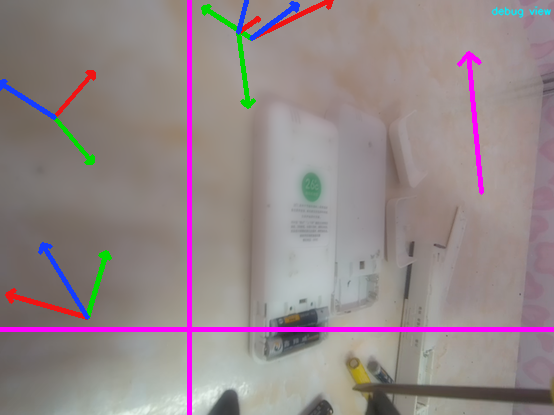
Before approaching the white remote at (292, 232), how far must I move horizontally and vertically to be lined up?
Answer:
In the wrist camera view, aligning the jaws with the white remote at (292, 232) takes a move of 0.3 cm left and 2.2 cm up.
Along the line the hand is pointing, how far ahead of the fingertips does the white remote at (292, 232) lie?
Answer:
Projected onto the approach axis, the distance from the fingertips to the white remote at (292, 232) comes to 7.9 cm.
